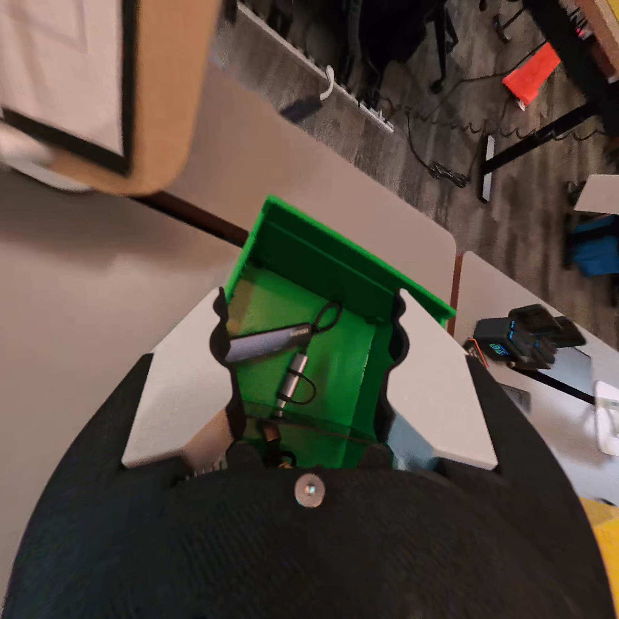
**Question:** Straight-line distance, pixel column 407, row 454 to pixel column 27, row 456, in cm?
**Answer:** 26.5 centimeters

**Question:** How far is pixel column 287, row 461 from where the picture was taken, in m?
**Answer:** 0.258 meters

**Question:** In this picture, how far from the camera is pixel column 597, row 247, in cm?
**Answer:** 226.5 centimeters

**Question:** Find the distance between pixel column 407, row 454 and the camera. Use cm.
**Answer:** 6.9 centimeters

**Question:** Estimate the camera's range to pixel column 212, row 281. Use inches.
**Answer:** 10.1 inches

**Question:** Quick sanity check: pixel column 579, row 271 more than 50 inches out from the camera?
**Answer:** Yes

